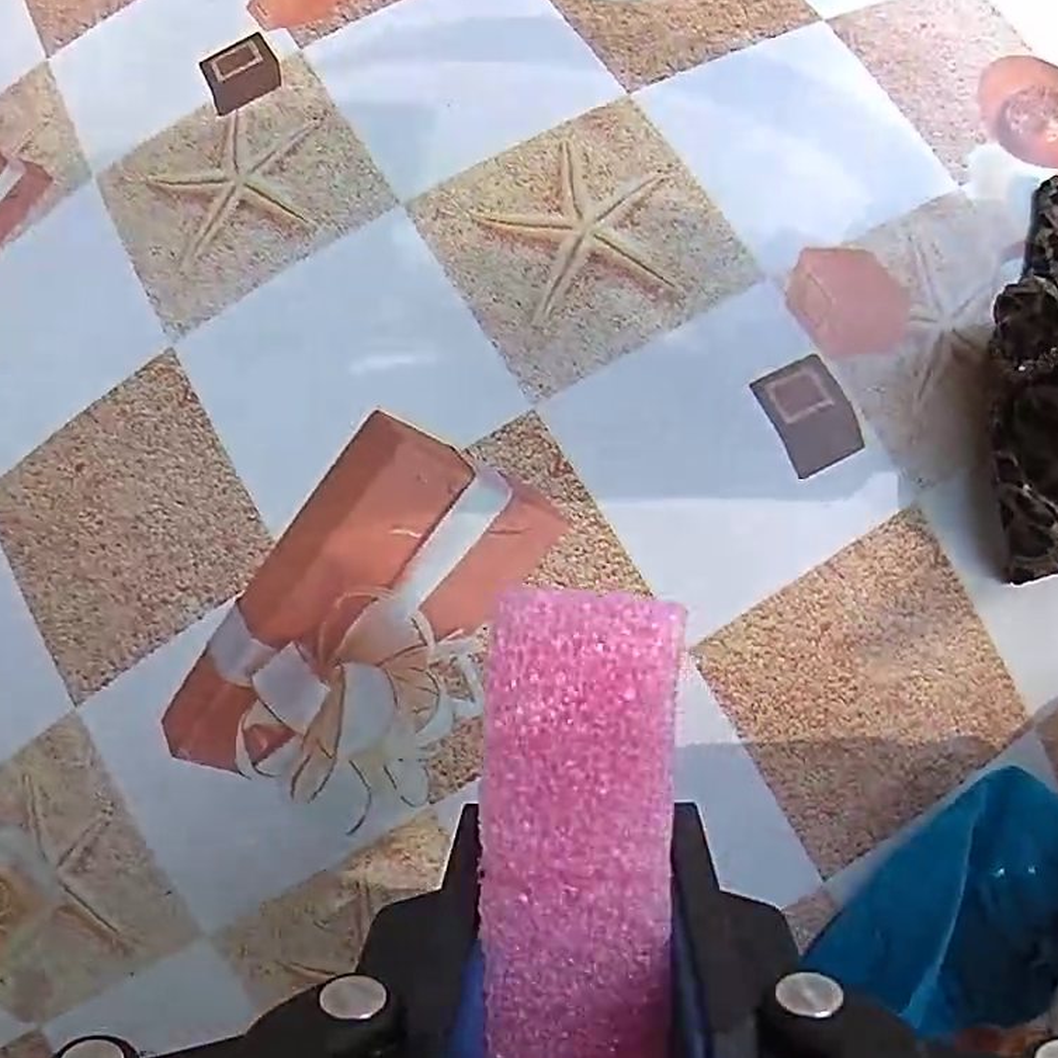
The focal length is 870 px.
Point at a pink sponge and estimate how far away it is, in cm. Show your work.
Location: (576, 788)
Endpoints: (480, 879), (669, 885)
Apparent size = √((669 - 480)² + (885 - 879)²) = 189 px
Actual size ≈ 2.0 cm
Depth = focal length × actual size / apparent size = 870 × 2.0 / 189 = 9.2 cm
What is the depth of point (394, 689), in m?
0.186
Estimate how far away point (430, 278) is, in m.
0.189
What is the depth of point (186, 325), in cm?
18.6
